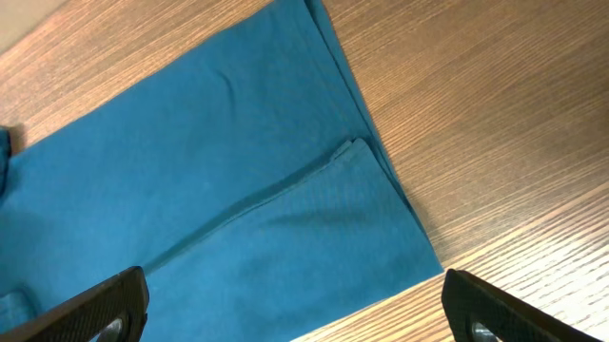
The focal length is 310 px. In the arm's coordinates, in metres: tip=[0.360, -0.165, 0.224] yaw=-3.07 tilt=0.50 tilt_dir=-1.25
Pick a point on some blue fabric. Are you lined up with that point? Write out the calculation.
Blue fabric: at (219, 183)
Spot straight below the gripper: (332, 215)
Offset right in the picture: about -0.127 m
Offset up in the picture: about 0.032 m
Picture right, in the arm's axes = (cos(yaw), sin(yaw)) = (cos(-3.07), sin(-3.07)) = (-0.997, -0.072)
Picture up, in the arm's axes = (-sin(yaw), cos(yaw)) = (0.072, -0.997)
Move = offset right * picture right + offset up * picture up = -0.127 * (-0.997, -0.072) + 0.032 * (0.072, -0.997) = (0.129, -0.023) m
New position = tip + move = (0.360, -0.165) + (0.129, -0.023) = (0.489, -0.188) m
Distance to move = sqrt(0.129^2 + (-0.023)^2) = 0.131 m
Lined up (within 0.02 m)? 0.131 >= 0.02, so no
